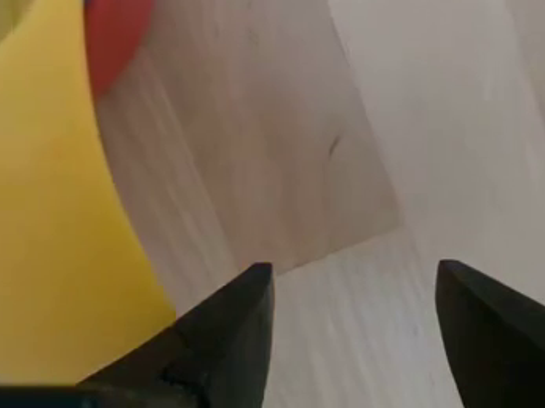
- Relative to the yellow handle at (x=13, y=275), is a rightward gripper move in the camera view a move away from or toward it?
- away from
- Placing a thin print of this photo face up on a lightbox and looking down, which side would the yellow handle at (x=13, y=275) appear on: right or left?
- left
